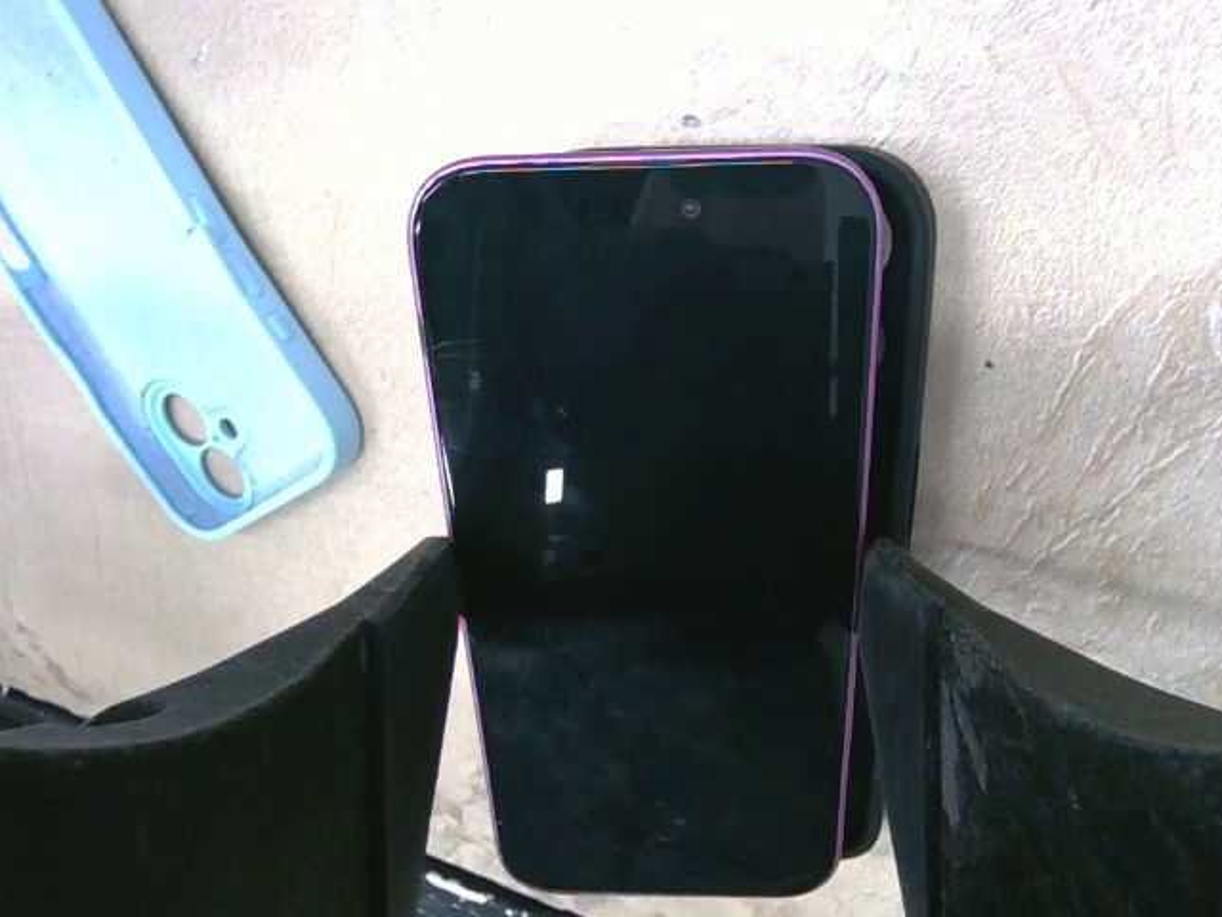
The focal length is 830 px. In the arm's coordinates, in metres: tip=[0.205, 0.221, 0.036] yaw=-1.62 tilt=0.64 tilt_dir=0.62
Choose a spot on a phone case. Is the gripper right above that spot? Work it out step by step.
Phone case: pixel (10, 77)
Going straight down, the gripper lands at: (661, 556)
Gap right in the picture: about -0.184 m
Gap up in the picture: about 0.083 m
Picture right, in the arm's axes = (cos(yaw), sin(yaw)) = (cos(-1.62), sin(-1.62)) = (-0.049, -0.999)
Picture up, in the arm's axes = (-sin(yaw), cos(yaw)) = (0.999, -0.049)
Move = gap right * picture right + gap up * picture up = -0.184 * (-0.049, -0.999) + 0.083 * (0.999, -0.049) = (0.092, 0.180) m
New position = tip + move = (0.205, 0.221) + (0.092, 0.180) = (0.297, 0.401) m
Length of the move = sqrt(0.092^2 + 0.180^2) = 0.202 m
Lined up (within 0.02 m)? 0.202 >= 0.02, so no
